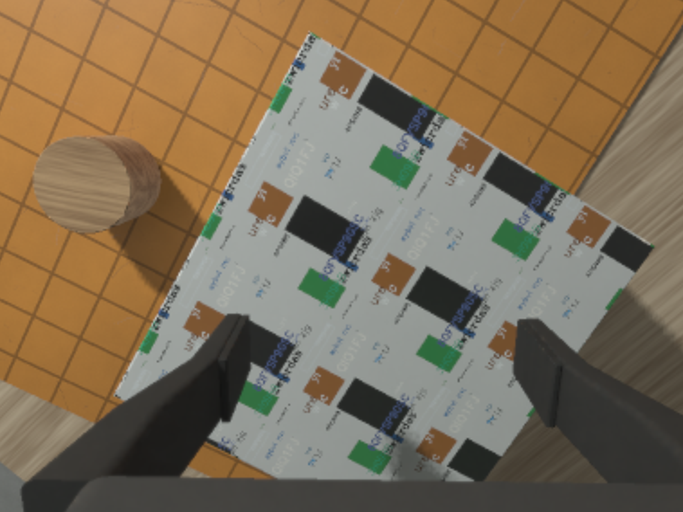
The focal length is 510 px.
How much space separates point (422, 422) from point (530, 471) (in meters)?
0.163

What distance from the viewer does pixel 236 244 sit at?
0.595ft

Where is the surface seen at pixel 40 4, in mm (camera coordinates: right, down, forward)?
(-150, -125, 254)

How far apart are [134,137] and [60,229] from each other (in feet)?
0.217

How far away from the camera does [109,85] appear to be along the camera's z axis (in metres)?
0.263

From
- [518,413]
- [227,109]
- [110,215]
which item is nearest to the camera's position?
[518,413]

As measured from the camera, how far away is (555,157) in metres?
0.269

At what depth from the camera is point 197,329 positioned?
18.9 cm

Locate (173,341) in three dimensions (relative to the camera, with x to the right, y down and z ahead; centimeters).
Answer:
(-6.2, 3.1, 19.0)

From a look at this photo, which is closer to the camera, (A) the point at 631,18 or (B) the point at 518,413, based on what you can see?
(B) the point at 518,413

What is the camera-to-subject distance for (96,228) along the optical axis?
0.241m

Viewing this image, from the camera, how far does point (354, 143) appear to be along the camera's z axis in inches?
6.79

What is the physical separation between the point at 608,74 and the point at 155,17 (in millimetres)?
232

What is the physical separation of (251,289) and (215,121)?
121mm

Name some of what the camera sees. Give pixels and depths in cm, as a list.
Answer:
- cylinder (96, 181): 23.6 cm
- box (382, 283): 18.4 cm

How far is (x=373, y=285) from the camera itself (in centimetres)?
18.4

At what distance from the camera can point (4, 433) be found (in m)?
0.315
